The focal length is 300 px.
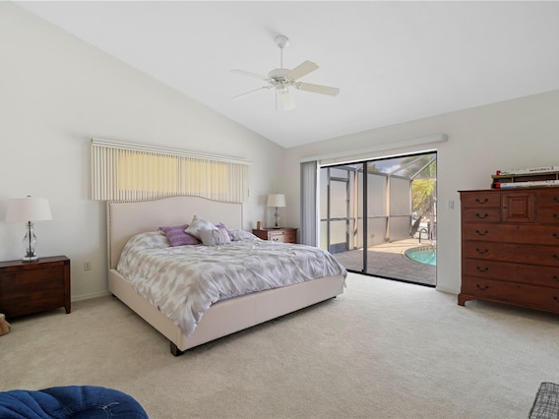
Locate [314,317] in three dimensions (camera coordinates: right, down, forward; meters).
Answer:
(0.38, 1.16, 3.22)

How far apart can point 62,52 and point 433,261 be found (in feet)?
20.1

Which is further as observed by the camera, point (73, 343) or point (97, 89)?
point (97, 89)

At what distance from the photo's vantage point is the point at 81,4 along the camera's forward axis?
3.21m

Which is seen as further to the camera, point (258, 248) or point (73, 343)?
point (258, 248)

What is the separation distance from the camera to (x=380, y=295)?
395cm

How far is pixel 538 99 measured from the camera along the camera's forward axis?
3.30 m

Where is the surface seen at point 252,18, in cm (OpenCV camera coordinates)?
(-26, -187, 292)

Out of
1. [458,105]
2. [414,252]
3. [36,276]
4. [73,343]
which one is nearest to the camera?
[73,343]

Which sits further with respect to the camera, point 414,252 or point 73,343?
point 414,252

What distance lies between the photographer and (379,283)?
456 centimetres

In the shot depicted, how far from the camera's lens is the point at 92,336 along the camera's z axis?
9.10ft

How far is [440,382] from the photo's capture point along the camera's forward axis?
6.63ft

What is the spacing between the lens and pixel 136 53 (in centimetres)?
390

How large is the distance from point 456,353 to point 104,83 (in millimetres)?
4987

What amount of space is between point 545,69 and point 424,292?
2864 millimetres

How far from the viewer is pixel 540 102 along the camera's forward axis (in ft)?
10.8

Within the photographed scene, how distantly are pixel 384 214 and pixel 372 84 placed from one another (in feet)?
8.79

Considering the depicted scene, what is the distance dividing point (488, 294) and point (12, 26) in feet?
20.1

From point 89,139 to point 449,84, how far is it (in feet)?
14.8

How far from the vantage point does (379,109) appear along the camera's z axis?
4.20 m

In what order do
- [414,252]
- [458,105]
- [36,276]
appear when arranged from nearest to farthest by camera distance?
[36,276] < [458,105] < [414,252]

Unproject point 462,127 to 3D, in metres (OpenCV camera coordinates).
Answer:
(2.39, -1.07, 3.86)
